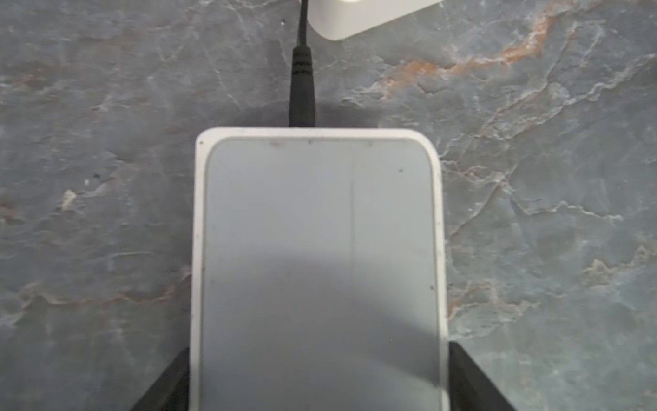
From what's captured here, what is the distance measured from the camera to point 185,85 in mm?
106

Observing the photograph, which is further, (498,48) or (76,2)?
(498,48)

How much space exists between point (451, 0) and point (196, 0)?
0.10 meters

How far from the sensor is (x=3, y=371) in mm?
92

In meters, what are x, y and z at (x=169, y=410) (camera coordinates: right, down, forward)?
(-0.038, 0.046, 0.076)

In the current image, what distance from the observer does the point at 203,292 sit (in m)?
0.08

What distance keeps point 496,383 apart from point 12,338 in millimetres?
165

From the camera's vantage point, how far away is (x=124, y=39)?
0.10 meters

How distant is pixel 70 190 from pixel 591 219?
0.652ft

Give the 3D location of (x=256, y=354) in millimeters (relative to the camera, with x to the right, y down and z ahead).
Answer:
(-19, 36, 83)

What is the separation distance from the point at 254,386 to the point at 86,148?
3.46 inches

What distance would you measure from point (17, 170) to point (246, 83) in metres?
0.08

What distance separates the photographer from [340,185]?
0.287 ft

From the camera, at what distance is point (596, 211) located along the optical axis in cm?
13.9

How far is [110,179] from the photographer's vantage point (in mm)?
100

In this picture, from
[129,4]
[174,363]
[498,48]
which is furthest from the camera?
[498,48]

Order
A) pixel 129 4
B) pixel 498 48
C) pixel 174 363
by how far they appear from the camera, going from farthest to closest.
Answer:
pixel 498 48 > pixel 129 4 > pixel 174 363

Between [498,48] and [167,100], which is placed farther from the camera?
[498,48]

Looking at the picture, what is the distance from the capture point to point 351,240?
0.09 m

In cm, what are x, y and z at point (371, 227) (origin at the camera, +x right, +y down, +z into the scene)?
(1.2, 0.5, 8.8)

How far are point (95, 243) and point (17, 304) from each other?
2.7 cm

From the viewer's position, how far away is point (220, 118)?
10.8cm

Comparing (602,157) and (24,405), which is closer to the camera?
(24,405)
